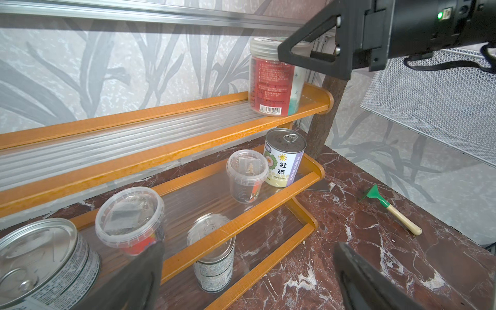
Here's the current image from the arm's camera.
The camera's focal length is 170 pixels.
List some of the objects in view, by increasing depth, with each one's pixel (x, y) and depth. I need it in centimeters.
clear plastic container: [131, 220], 20.2 cm
clear plastic container: [276, 86], 23.4 cm
silver tin can: [213, 272], 26.8 cm
clear plastic container: [247, 170], 28.2 cm
silver tin can: [284, 148], 30.1 cm
wooden shelf rack: [314, 100], 33.0 cm

